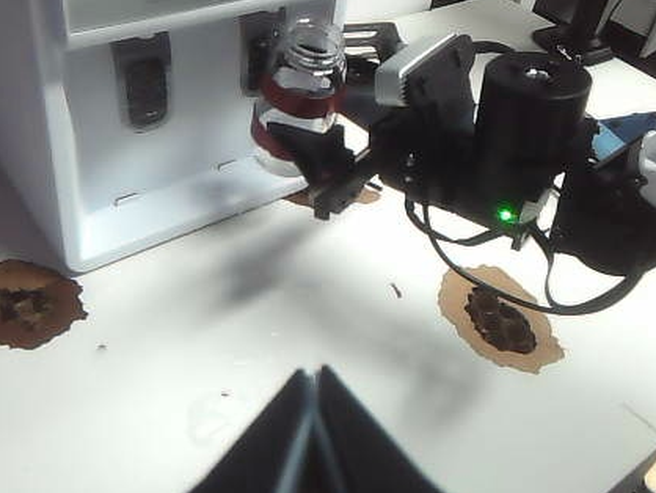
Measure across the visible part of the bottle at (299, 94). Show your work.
True span ≈ 12.2 cm
Endpoints: (275, 174), (323, 21)
Span in pixels = √((323 − 275)² + (174 − 21)²) = 160 px
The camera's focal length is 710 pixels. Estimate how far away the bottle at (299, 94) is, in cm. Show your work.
Distance = focal length × true span ÷ span in pixels = 710 × 12.2 ÷ 160 = 54.1 cm
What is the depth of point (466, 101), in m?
0.47
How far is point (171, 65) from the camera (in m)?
0.55
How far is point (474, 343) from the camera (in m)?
0.57
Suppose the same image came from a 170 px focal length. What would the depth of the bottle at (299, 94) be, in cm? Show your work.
Distance = focal length × true span ÷ span in pixels = 170 × 12.2 ÷ 160 = 13.0 cm
